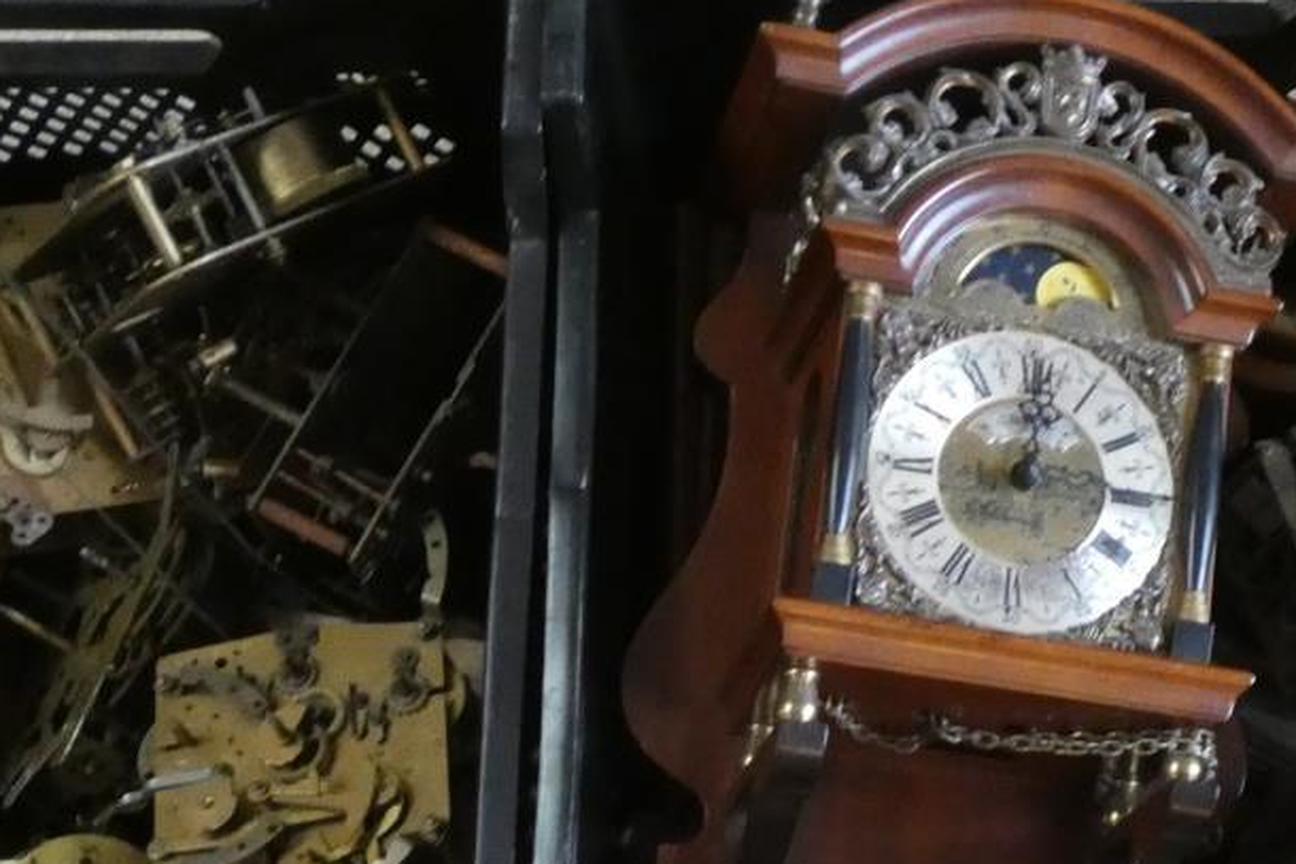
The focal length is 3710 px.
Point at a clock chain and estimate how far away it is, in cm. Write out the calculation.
Position in the image: (1035, 739)
Edges: (823, 712), (1218, 750)
Apparent size = √((1218 − 823)² + (750 − 712)²) = 397 px
Actual size ≈ 12.8 cm
Depth = focal length × actual size ÷ apparent size = 3710 × 12.8 ÷ 397 = 119.6 cm
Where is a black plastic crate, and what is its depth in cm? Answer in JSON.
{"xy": [612, 446], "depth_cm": 130.7}
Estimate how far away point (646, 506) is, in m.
1.359
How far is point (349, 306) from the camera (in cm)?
136.6
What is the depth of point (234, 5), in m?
1.282
